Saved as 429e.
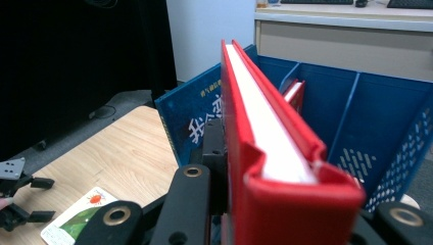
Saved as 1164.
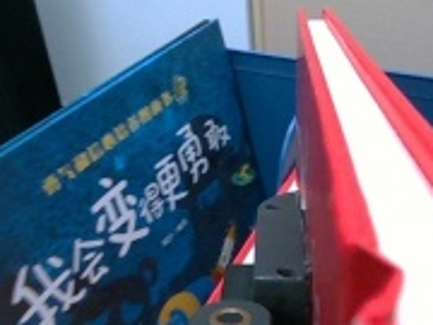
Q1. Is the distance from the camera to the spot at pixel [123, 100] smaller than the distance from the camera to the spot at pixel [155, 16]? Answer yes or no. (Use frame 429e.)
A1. No.

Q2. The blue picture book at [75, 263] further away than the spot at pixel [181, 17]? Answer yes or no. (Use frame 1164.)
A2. No.

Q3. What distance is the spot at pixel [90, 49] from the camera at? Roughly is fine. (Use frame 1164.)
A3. About 6 feet.

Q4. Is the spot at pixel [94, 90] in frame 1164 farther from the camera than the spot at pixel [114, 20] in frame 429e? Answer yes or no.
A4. No.

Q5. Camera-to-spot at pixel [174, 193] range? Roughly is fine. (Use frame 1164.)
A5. About 1 foot.

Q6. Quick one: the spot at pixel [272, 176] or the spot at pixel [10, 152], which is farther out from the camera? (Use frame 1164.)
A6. The spot at pixel [272, 176].

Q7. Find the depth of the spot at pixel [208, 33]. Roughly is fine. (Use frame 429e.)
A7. About 5 feet.

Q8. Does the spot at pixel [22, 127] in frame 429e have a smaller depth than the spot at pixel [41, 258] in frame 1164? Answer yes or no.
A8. No.

